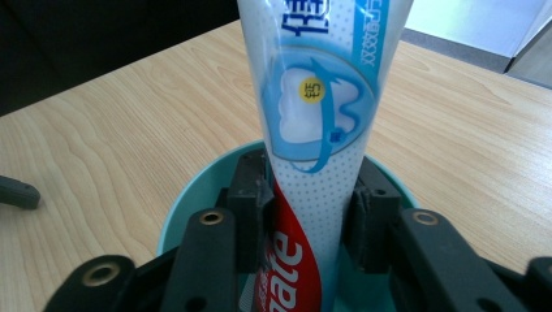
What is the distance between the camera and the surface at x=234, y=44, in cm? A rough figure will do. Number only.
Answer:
40
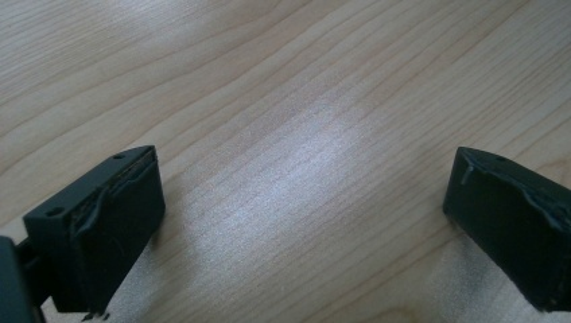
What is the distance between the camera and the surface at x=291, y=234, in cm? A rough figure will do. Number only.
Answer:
10
